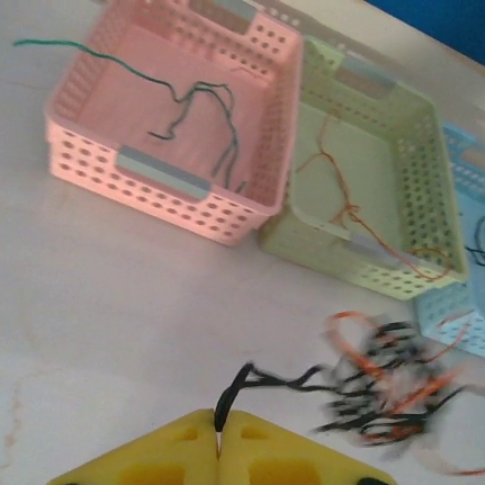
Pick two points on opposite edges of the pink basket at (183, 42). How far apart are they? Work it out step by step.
Actual size: about 21.3 cm
Edge pixels: (75, 59), (293, 146)
Size in pixels = sqrt((293 - 75)^2 + (146 - 59)^2) = 235 px
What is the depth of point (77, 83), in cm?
39.5
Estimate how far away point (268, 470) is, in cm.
7.2
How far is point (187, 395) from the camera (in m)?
0.365
